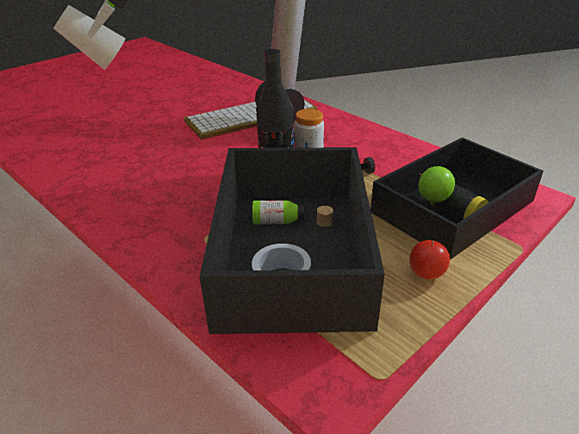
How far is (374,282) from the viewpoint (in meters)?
0.698

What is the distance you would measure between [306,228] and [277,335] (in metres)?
0.269

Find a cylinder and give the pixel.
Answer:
(324, 216)

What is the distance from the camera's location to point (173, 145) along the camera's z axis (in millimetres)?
1280

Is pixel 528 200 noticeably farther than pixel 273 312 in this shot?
Yes

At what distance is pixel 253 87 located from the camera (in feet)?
5.241

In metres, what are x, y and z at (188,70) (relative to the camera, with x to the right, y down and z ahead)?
(-0.352, -0.512, 1.734)

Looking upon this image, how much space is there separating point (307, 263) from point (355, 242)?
0.155m

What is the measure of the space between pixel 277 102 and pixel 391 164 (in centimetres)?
36.0

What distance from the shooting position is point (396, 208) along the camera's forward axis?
0.951 metres

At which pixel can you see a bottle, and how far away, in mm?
(276, 212), 955 mm

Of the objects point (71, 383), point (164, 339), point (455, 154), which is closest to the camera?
point (455, 154)

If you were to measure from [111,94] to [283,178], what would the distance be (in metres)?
0.818

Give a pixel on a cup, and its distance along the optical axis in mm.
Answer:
(92, 46), 913 mm

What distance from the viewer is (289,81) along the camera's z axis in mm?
1209

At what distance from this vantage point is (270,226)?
0.979 metres

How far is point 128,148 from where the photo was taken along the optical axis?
1268 mm

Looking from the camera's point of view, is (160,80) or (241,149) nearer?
(241,149)

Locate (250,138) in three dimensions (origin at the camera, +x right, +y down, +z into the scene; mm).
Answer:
(-103, -208, 1306)

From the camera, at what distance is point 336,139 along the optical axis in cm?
129.5
